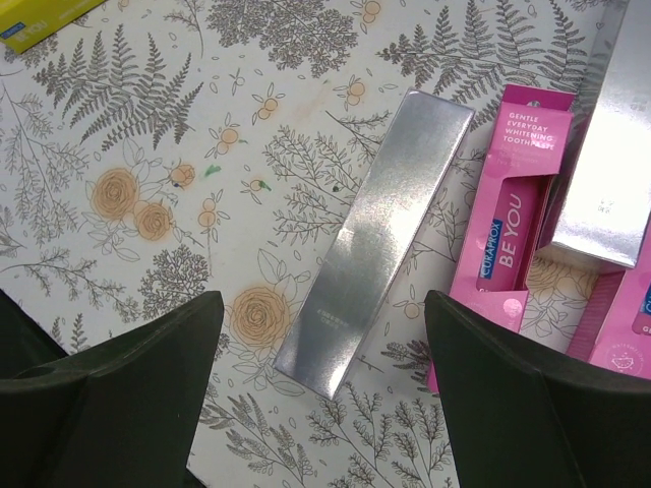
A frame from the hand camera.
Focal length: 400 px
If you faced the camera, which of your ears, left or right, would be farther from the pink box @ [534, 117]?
right

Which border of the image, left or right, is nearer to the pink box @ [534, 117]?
right

